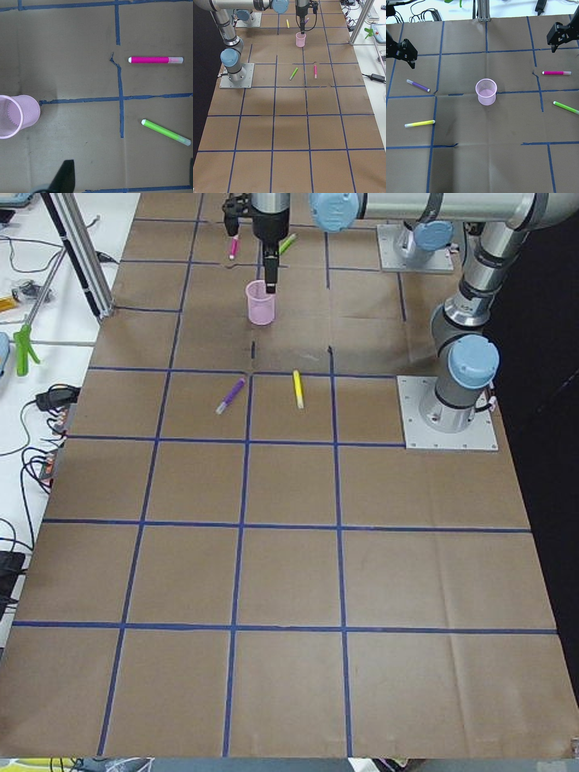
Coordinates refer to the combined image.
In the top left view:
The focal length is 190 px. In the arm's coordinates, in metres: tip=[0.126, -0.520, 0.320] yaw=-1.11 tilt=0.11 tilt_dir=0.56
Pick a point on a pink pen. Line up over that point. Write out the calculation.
Pink pen: pixel (155, 60)
Going straight down, the gripper lands at: (123, 120)
Error right in the picture ~ 0.080 m
Error up in the picture ~ 0.149 m
Picture right, in the arm's axes = (cos(yaw), sin(yaw)) = (cos(-1.11), sin(-1.11)) = (0.445, -0.896)
Picture up, in the arm's axes = (-sin(yaw), cos(yaw)) = (0.896, 0.445)
Move = error right * picture right + error up * picture up = 0.080 * (0.445, -0.896) + 0.149 * (0.896, 0.445) = (0.169, -0.005) m
New position = tip + move = (0.126, -0.520) + (0.169, -0.005) = (0.295, -0.525) m
Distance to move = sqrt(0.169**2 + (-0.005)**2) = 0.169 m
Lined up to begin with (within 0.02 m)? 0.169 >= 0.02, so no
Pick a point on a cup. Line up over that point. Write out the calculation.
Cup: pixel (11, 115)
Going straight down, the gripper lands at: (123, 120)
Error right in the picture ~ -0.279 m
Error up in the picture ~ 0.016 m
Picture right, in the arm's axes = (cos(yaw), sin(yaw)) = (cos(-1.11), sin(-1.11)) = (0.445, -0.896)
Picture up, in the arm's axes = (-sin(yaw), cos(yaw)) = (0.896, 0.445)
Move = error right * picture right + error up * picture up = -0.279 * (0.445, -0.896) + 0.016 * (0.896, 0.445) = (-0.110, 0.257) m
New position = tip + move = (0.126, -0.520) + (-0.110, 0.257) = (0.016, -0.263) m
Distance to move = sqrt((-0.110)**2 + 0.257**2) = 0.280 m
Lined up to begin with (within 0.02 m)? 0.280 >= 0.02, so no
